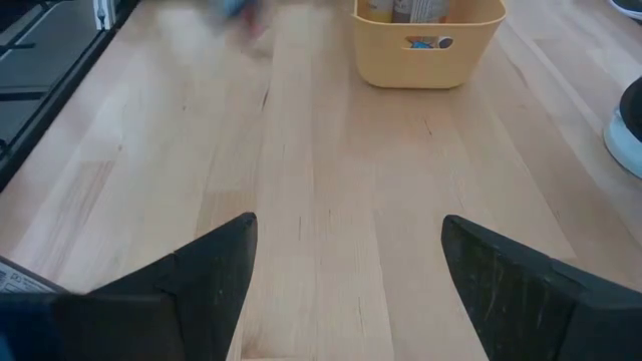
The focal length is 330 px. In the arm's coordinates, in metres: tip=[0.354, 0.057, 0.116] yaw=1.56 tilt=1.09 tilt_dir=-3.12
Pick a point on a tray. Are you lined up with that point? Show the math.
Tray: pixel (428, 35)
Spot straight below the gripper: (348, 342)
Offset right in the image ≈ 0.085 m
Offset up in the image ≈ 0.239 m
Image right, in the arm's axes = (cos(yaw), sin(yaw)) = (cos(1.56), sin(1.56)) = (0.011, 1.000)
Image up, in the arm's axes = (-sin(yaw), cos(yaw)) = (-1.000, 0.011)
Move = offset right × image right + offset up × image up = 0.085 × (0.011, 1.000) + 0.239 × (-1.000, 0.011) = (-0.238, 0.088) m
New position = tip + move = (0.354, 0.057) + (-0.238, 0.088) = (0.116, 0.145) m
Distance to move = √((-0.238)² + 0.088²) = 0.254 m
Lined up (within 0.02 m)? 0.254 ≥ 0.02, so no
